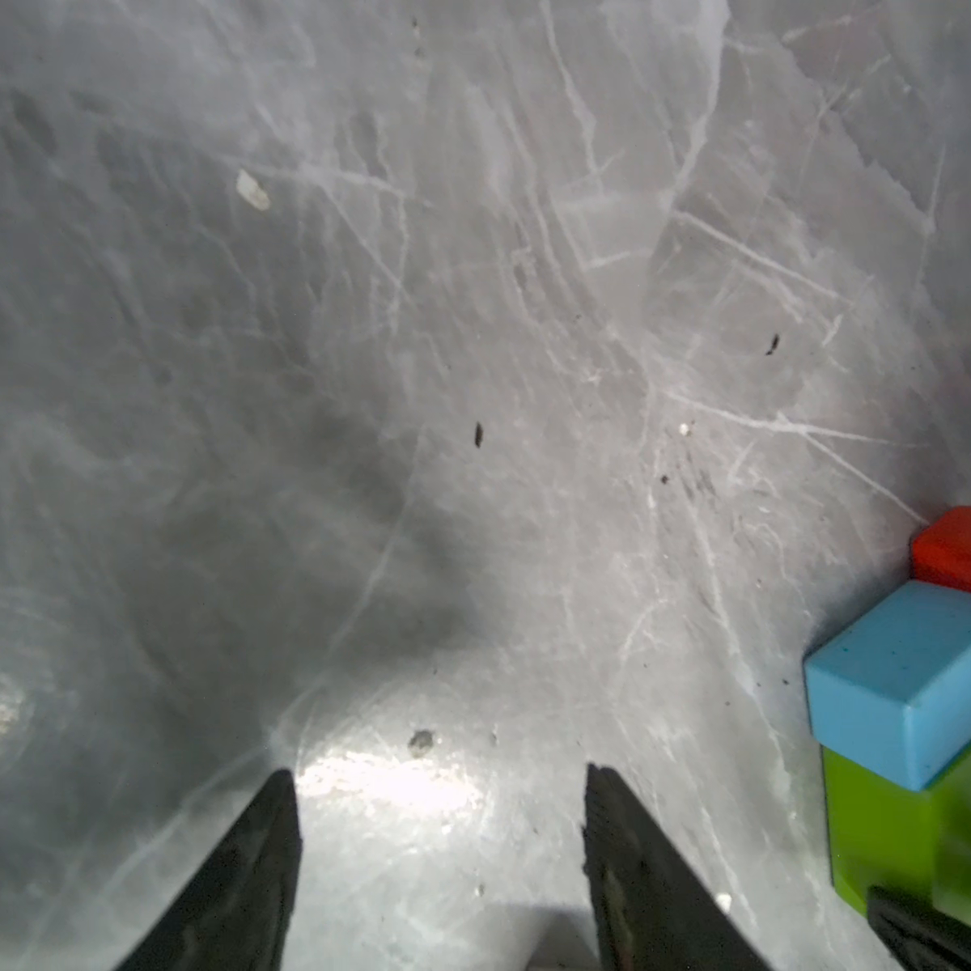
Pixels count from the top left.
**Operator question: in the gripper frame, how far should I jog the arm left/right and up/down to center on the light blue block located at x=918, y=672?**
right 12.6 cm and down 2.2 cm

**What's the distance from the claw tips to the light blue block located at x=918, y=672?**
13.7 cm

